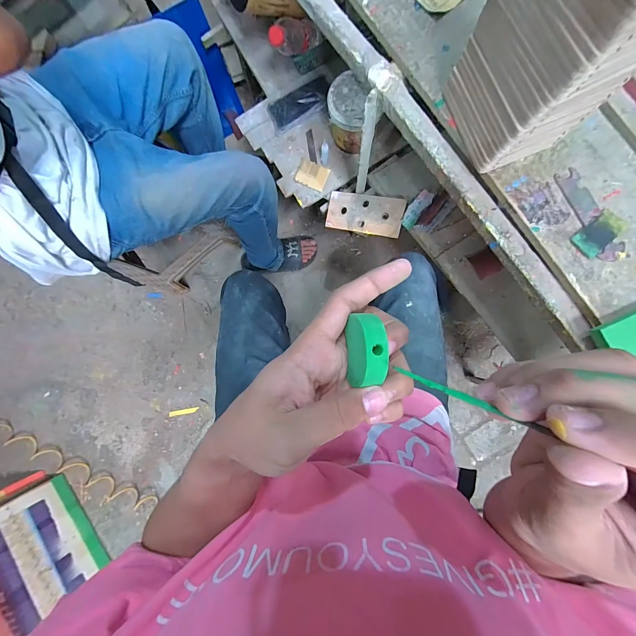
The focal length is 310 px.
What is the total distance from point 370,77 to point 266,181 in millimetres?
261

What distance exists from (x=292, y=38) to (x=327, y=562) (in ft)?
3.215

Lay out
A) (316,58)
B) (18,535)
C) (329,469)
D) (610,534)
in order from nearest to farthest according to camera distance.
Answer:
(610,534), (329,469), (316,58), (18,535)

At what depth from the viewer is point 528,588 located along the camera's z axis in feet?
0.680

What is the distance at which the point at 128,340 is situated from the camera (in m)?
1.192

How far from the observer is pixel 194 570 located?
0.736ft

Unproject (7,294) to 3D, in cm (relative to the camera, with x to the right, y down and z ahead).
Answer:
(-124.0, -9.3, 121.2)

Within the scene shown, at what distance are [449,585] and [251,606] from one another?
0.126 m

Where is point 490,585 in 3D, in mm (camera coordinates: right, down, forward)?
(117, 183, 208)

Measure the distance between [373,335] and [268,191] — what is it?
0.600 metres

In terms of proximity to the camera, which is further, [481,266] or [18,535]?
[18,535]

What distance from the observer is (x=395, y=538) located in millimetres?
224

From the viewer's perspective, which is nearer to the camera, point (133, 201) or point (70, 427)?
point (133, 201)

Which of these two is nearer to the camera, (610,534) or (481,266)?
(610,534)

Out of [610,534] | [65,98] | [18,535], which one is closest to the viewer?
[610,534]

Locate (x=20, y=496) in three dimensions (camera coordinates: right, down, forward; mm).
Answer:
(-1037, 622, 1041)

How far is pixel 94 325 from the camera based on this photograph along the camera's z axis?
3.905 feet

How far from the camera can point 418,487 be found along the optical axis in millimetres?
308

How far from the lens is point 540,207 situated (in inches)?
17.43

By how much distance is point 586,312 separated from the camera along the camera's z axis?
432 mm

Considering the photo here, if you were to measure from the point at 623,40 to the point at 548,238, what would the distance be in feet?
0.713

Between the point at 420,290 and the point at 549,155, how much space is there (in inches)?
10.00

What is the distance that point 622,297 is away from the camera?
42.0 cm
